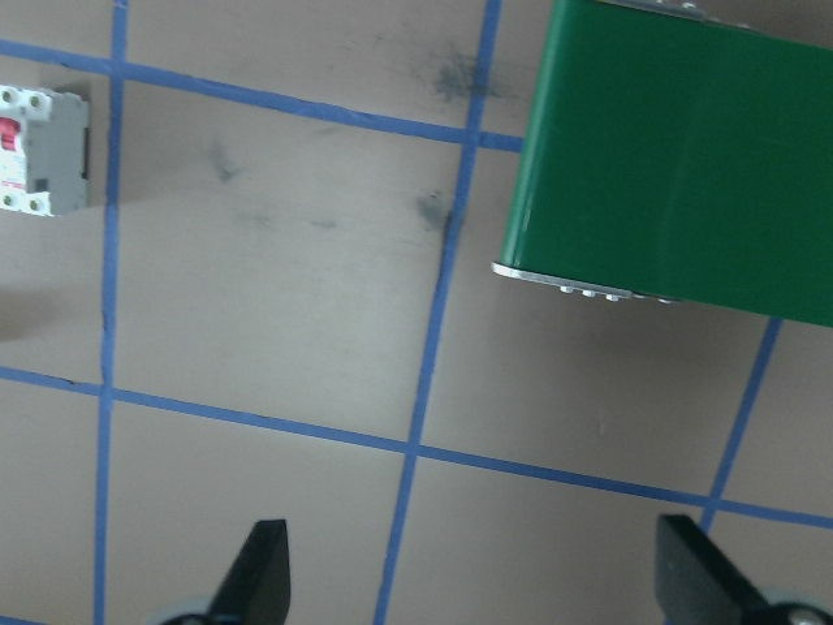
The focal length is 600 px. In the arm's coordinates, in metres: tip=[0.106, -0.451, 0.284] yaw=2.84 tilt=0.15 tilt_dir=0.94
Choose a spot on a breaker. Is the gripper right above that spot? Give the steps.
Breaker: at (44, 123)
Where the gripper would land: (456, 294)
Offset right in the picture ≈ -0.253 m
Offset up in the picture ≈ 0.121 m
Picture right, in the arm's axes = (cos(yaw), sin(yaw)) = (cos(2.84), sin(2.84)) = (-0.955, 0.297)
Picture up, in the arm's axes = (-sin(yaw), cos(yaw)) = (-0.297, -0.955)
Move = offset right * picture right + offset up * picture up = -0.253 * (-0.955, 0.297) + 0.121 * (-0.297, -0.955) = (0.206, -0.191) m
New position = tip + move = (0.106, -0.451) + (0.206, -0.191) = (0.312, -0.642) m
Length of the move = sqrt(0.206^2 + (-0.191)^2) = 0.281 m
Lined up (within 0.02 m)? 0.281 >= 0.02, so no
